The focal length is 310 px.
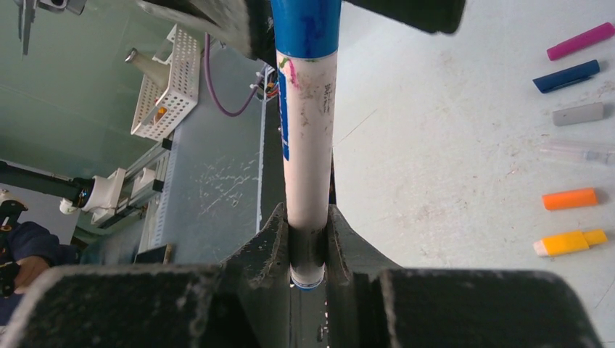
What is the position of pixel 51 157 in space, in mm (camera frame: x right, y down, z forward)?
(-1413, -91, 1682)

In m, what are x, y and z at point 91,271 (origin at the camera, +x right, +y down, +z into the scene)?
(-0.025, 0.011, 0.035)

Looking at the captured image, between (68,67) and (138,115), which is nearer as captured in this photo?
(138,115)

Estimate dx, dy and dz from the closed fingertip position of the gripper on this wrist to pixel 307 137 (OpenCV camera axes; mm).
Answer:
(0, -28, -63)

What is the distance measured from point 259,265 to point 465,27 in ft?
1.22

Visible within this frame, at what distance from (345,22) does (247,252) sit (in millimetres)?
491

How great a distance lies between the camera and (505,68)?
0.30 metres

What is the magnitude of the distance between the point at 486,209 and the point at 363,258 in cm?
23.2

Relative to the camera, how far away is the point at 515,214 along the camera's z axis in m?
0.25

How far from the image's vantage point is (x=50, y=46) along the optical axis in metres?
1.20

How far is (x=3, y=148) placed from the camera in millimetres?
1585

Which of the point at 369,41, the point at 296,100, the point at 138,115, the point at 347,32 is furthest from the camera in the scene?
the point at 138,115

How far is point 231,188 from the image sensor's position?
556 millimetres

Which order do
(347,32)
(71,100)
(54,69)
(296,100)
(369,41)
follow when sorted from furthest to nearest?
1. (71,100)
2. (54,69)
3. (347,32)
4. (369,41)
5. (296,100)

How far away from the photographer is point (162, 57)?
0.96 m

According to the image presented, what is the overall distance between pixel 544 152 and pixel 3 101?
6.278 feet

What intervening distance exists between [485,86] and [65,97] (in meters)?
1.70

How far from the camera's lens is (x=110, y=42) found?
1253 millimetres

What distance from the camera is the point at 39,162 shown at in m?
1.70

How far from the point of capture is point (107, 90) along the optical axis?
1.41m

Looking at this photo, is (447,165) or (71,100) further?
(71,100)

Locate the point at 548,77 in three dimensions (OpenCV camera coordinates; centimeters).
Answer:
(20.1, -8.2, 26.0)

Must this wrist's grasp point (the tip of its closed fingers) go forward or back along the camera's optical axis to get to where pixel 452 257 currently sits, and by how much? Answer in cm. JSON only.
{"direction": "forward", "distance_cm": 12.5}

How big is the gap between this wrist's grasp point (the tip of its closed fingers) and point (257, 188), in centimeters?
36.0

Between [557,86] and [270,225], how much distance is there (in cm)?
27.9

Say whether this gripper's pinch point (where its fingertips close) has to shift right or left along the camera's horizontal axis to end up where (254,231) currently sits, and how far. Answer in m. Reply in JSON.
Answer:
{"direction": "left", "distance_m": 0.084}

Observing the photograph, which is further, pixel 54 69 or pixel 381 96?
pixel 54 69
